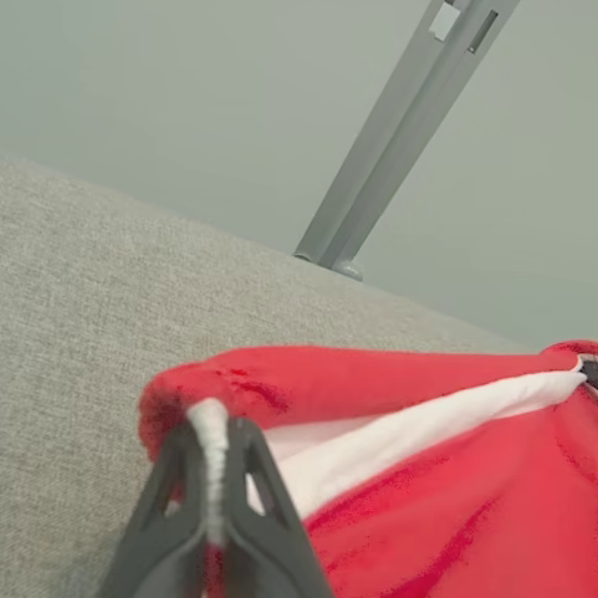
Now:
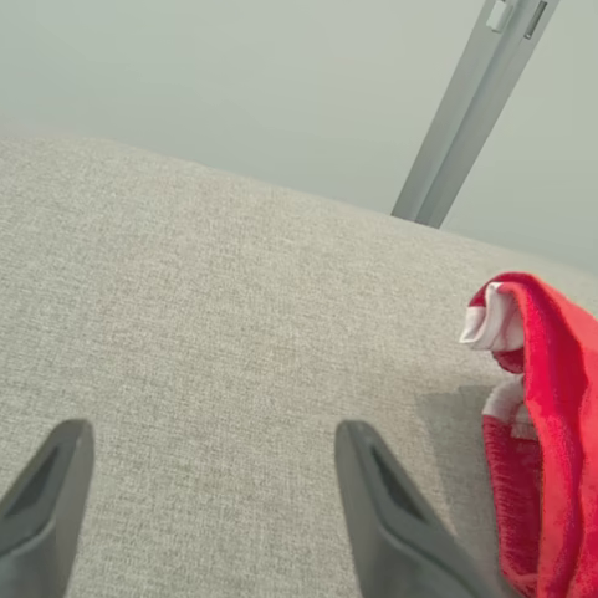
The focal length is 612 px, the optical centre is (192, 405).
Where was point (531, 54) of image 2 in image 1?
[473, 71]
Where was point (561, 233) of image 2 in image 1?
[482, 274]
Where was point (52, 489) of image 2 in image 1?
moved
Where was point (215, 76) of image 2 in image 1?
[103, 49]
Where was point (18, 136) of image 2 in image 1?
out of view
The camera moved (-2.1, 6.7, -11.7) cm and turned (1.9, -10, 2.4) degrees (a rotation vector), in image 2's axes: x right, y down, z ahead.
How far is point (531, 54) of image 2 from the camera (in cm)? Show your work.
Same point in image 1: (473, 71)
Lens distortion: too large to triangulate
Depth ≈ 59.0 cm
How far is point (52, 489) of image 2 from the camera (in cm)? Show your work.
Same point in image 1: it moved, so can't triangulate
Depth ≈ 9.1 cm
